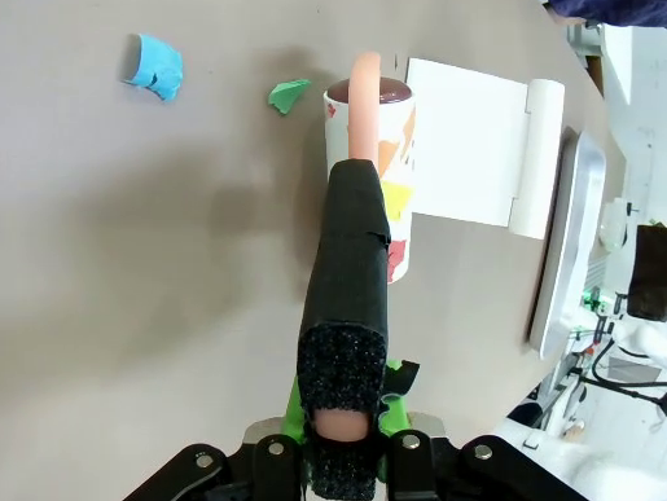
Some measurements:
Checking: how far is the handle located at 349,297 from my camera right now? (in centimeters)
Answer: 10.1 cm
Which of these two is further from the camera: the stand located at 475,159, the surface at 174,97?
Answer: the stand located at 475,159
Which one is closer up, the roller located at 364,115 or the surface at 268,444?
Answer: the surface at 268,444
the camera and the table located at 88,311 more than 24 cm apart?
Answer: no
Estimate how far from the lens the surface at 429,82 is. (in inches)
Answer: 11.5 in
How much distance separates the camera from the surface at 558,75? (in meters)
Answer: 0.564 m
